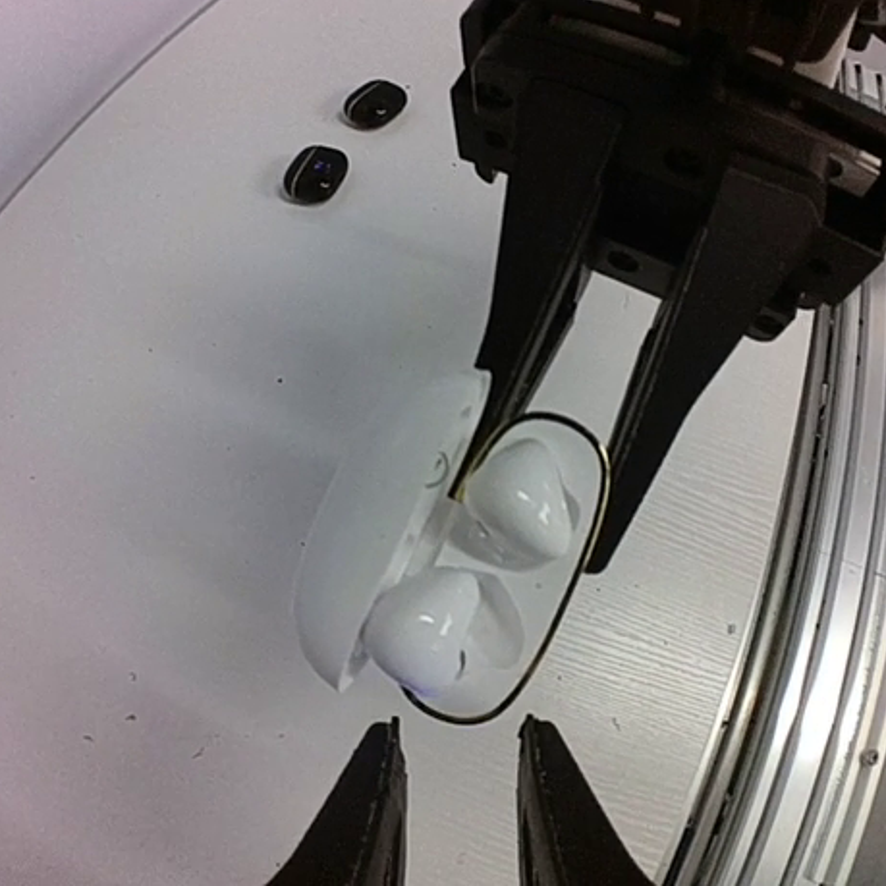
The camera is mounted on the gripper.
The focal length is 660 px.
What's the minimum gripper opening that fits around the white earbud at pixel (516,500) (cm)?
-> 1.5 cm
